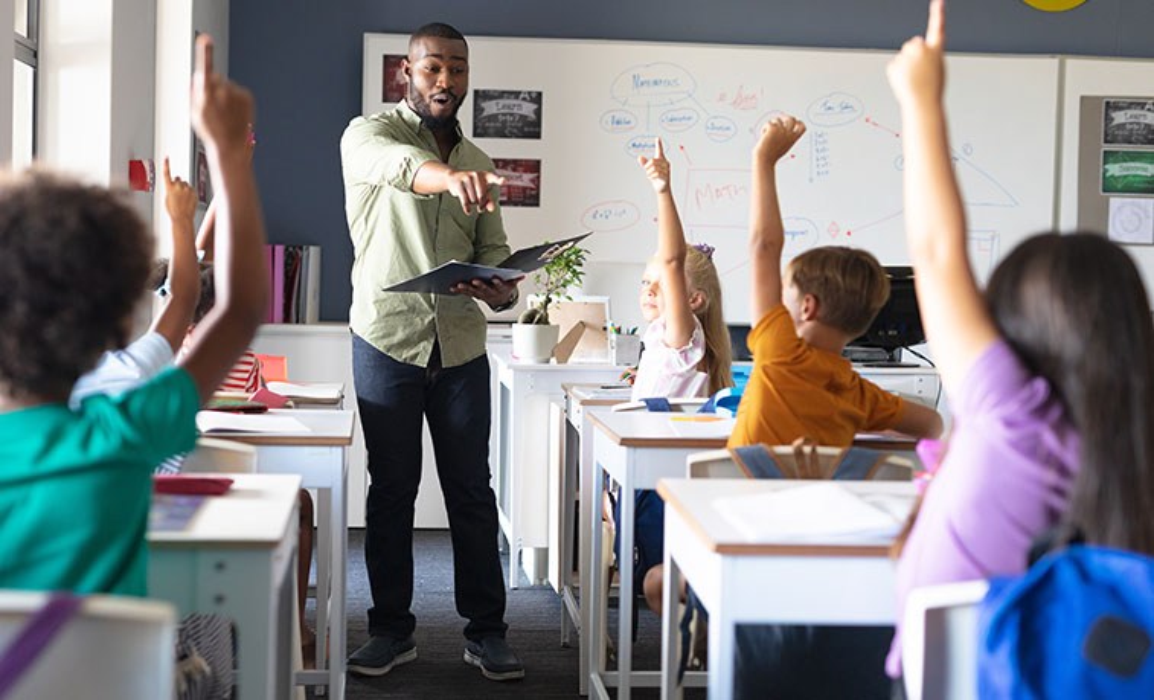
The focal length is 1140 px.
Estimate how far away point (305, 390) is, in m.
3.514
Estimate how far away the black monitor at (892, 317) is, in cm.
419.5
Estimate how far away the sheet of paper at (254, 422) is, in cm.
245.5
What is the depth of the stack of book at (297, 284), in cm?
496.5
